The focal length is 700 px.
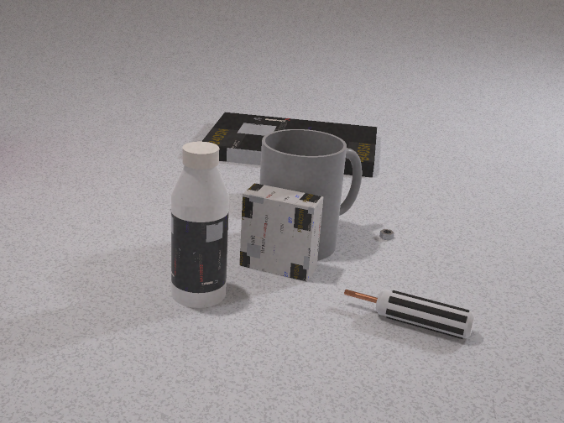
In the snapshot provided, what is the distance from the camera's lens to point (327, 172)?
0.655 m

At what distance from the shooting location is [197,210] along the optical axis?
56.2 cm

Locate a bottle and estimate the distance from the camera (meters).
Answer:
[199,228], 0.569 meters

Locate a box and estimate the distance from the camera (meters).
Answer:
[280, 231], 0.643 meters

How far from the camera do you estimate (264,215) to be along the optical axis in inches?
25.28

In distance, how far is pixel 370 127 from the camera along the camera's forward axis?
1.036 meters

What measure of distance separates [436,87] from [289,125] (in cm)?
45.5

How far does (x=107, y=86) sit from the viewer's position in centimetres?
123.8

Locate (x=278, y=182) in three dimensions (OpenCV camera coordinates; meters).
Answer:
(-0.004, -0.027, 0.660)

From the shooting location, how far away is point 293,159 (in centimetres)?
64.4

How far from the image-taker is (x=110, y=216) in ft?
2.470

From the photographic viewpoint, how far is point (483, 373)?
0.546 m

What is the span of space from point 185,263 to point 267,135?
0.174 metres

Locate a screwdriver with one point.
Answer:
[421, 312]

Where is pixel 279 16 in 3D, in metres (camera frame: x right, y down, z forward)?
(-0.006, -0.569, 2.035)

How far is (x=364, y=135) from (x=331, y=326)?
1.534 ft

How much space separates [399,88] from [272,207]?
0.775 m
